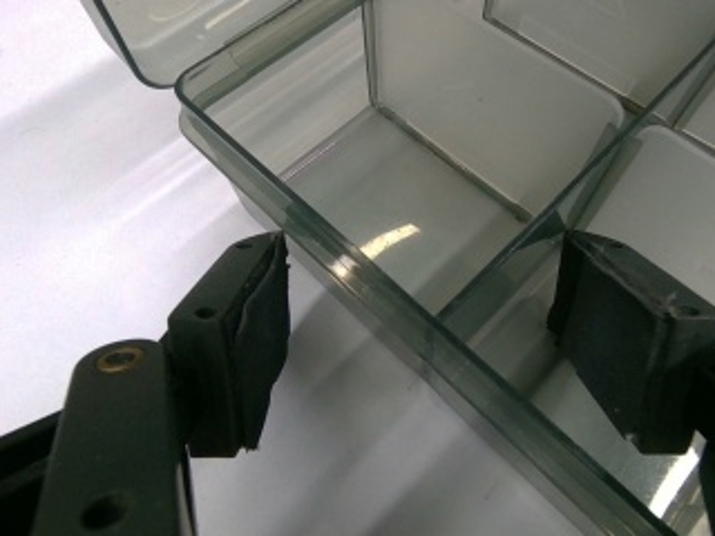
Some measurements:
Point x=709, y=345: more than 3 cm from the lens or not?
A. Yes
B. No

A

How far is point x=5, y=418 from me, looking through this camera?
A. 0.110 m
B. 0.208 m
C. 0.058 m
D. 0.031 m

A

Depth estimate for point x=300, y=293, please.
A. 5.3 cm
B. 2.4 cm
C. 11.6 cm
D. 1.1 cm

C

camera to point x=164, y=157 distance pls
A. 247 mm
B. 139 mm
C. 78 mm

B

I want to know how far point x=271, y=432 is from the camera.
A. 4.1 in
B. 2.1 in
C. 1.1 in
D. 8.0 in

A

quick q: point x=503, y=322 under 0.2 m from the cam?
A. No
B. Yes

B

